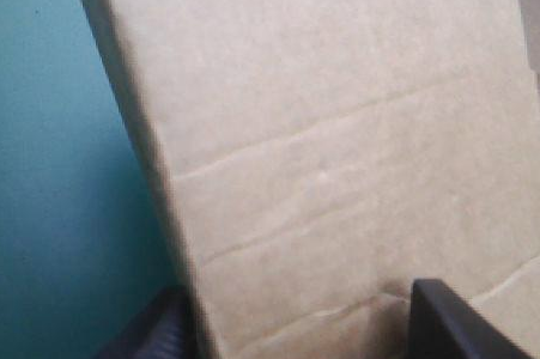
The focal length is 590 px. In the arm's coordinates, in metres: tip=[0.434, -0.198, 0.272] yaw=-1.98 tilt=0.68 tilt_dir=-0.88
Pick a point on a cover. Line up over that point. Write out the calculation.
Cover: at (355, 151)
Where the gripper would land: (303, 324)
Gap right in the picture ≈ 0.009 m
Gap up in the picture ≈ 0.034 m
Picture right, in the arm's axes = (cos(yaw), sin(yaw)) = (cos(-1.98), sin(-1.98)) = (-0.398, -0.917)
Picture up, in the arm's axes = (-sin(yaw), cos(yaw)) = (0.917, -0.398)
Move = gap right * picture right + gap up * picture up = 0.009 * (-0.398, -0.917) + 0.034 * (0.917, -0.398) = (0.028, -0.022) m
New position = tip + move = (0.434, -0.198) + (0.028, -0.022) = (0.462, -0.220) m
Distance to move = sqrt(0.028^2 + (-0.022)^2) = 0.036 m
Lined up before moving (within 0.02 m)? 0.036 >= 0.02, so no
